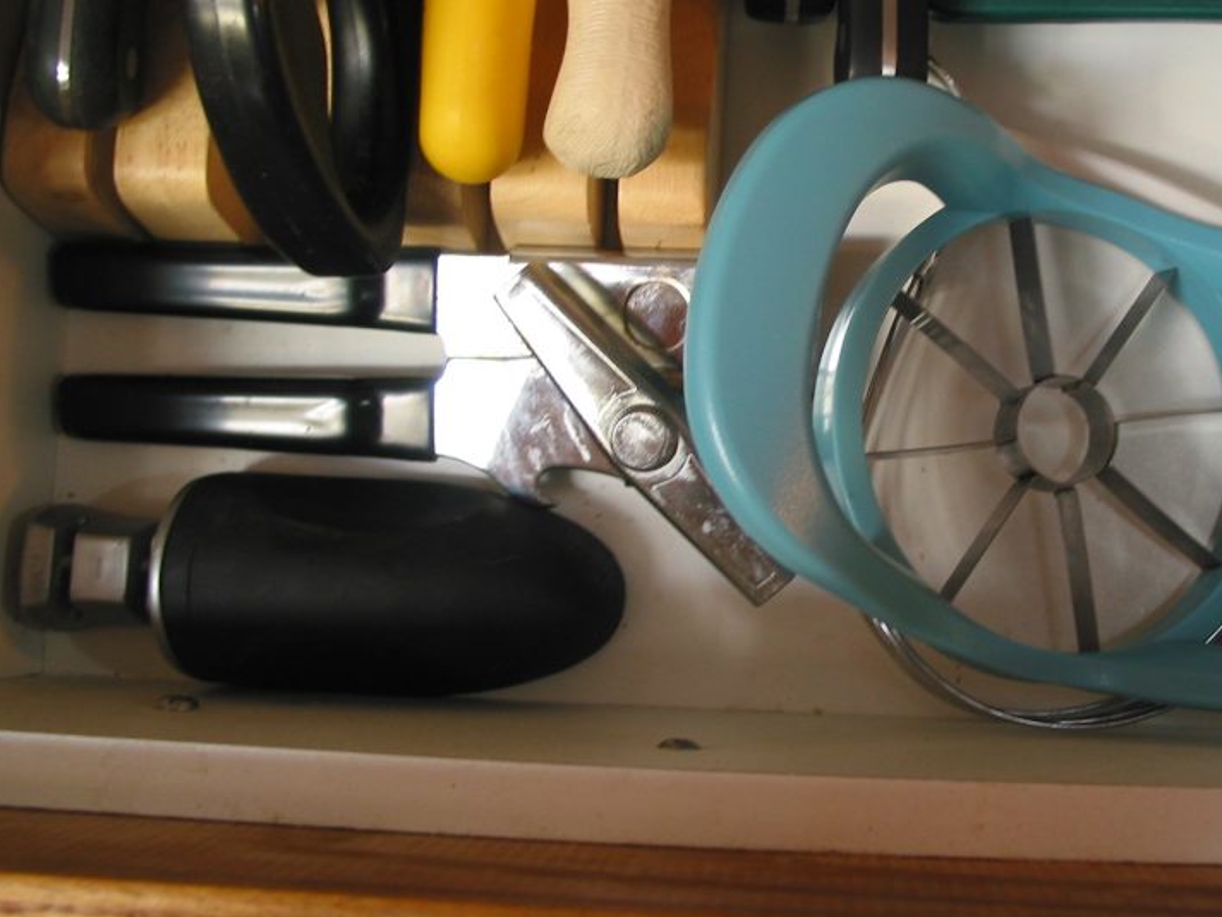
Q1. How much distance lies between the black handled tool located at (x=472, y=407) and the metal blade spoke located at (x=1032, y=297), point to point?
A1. 13.0 cm

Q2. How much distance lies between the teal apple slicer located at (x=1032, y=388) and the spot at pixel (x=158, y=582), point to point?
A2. 19.6 cm

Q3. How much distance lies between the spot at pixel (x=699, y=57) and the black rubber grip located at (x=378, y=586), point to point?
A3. 13.4 cm

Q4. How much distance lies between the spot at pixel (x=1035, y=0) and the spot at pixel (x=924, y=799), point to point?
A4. 18.8 cm

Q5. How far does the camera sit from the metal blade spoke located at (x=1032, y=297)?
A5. 44.1 cm

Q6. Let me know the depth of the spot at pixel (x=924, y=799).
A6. 34.5 cm

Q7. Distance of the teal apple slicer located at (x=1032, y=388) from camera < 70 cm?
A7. yes

